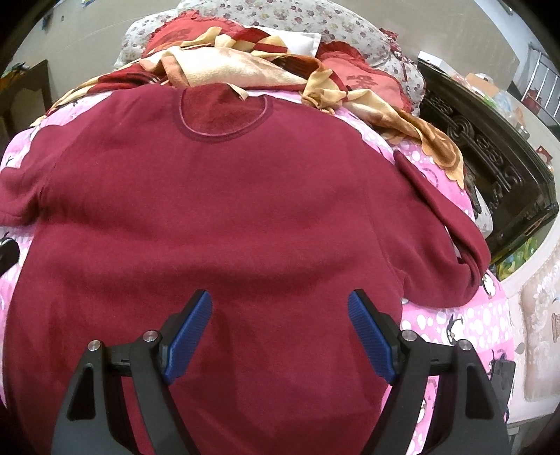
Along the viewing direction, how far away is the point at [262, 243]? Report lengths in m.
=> 0.146
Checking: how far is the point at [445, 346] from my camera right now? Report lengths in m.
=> 0.061
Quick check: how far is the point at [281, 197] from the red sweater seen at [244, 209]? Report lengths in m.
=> 0.029
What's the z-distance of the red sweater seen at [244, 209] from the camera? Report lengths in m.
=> 0.152
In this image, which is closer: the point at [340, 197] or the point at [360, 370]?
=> point at [360, 370]
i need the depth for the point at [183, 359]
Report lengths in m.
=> 0.070
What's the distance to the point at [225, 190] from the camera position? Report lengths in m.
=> 0.154
